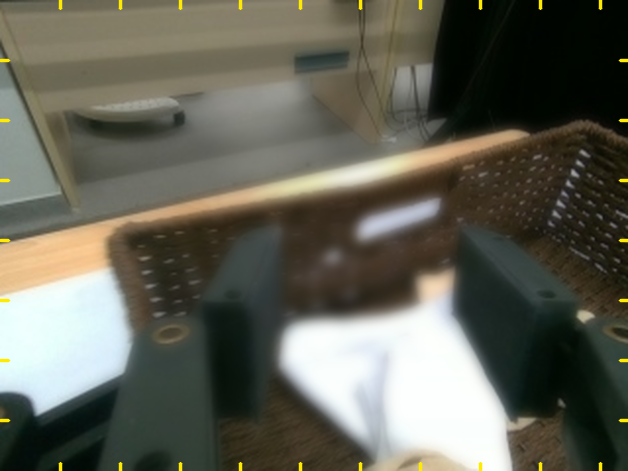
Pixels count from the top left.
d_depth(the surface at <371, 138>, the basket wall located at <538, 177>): 1474 millimeters
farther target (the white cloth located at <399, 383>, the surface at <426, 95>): the surface at <426, 95>
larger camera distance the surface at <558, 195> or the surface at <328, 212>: the surface at <558, 195>
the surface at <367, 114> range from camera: 1786 millimeters
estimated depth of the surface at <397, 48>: 1617 millimeters
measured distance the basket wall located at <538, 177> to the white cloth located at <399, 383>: 232 millimeters
